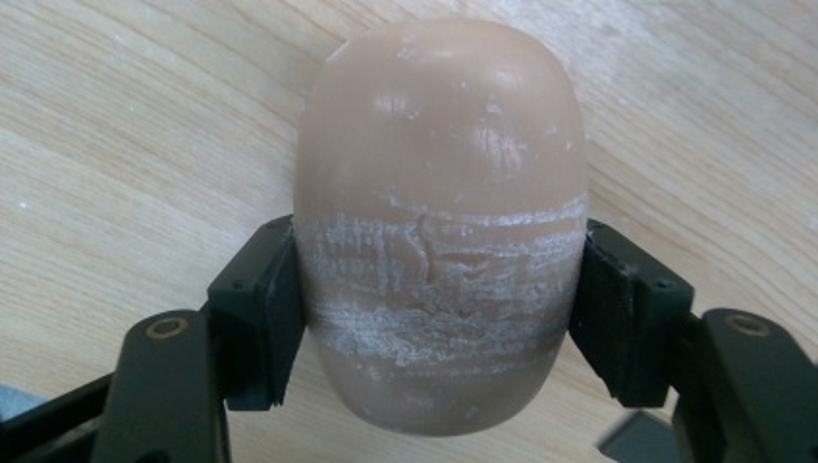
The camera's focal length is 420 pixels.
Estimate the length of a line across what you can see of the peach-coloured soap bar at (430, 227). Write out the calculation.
Physical span ≈ 5.3 cm
Opposite edges: (296, 227), (583, 227)
Apparent span = 583 - 296 = 287 px
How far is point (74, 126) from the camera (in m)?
0.099
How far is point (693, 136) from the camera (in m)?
0.102
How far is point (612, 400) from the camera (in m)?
0.134
